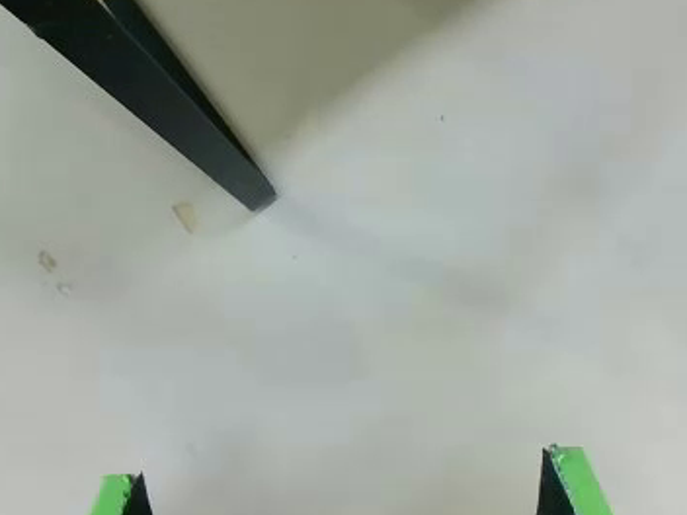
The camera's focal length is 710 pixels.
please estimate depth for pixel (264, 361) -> Approx. 0.245 m.
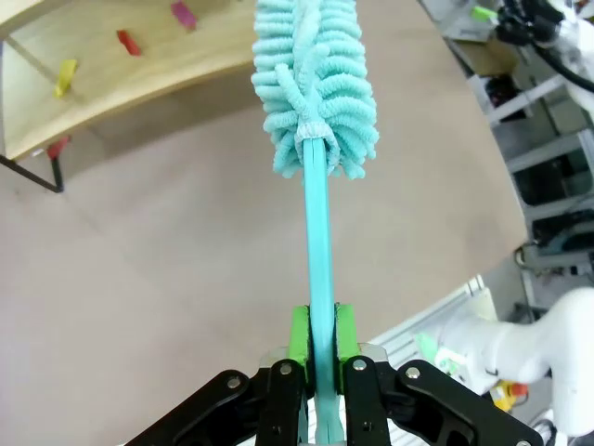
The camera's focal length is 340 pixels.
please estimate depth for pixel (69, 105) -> Approx. 0.290 m.
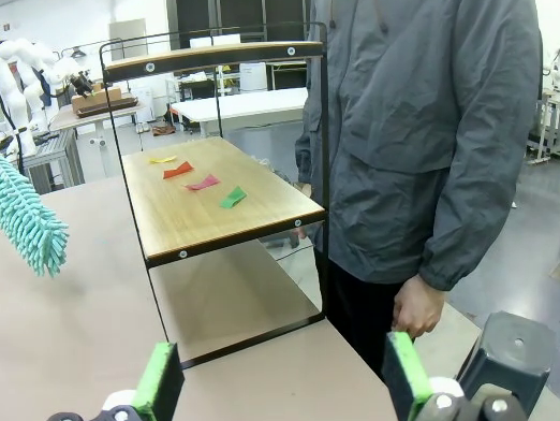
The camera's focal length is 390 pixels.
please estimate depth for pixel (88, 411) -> Approx. 0.366 m.
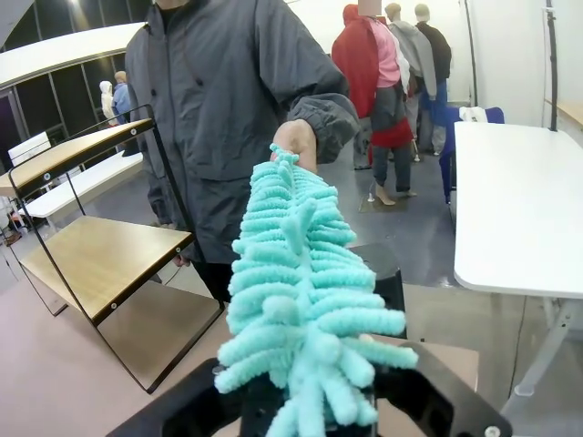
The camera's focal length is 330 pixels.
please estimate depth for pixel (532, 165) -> Approx. 0.846 m.
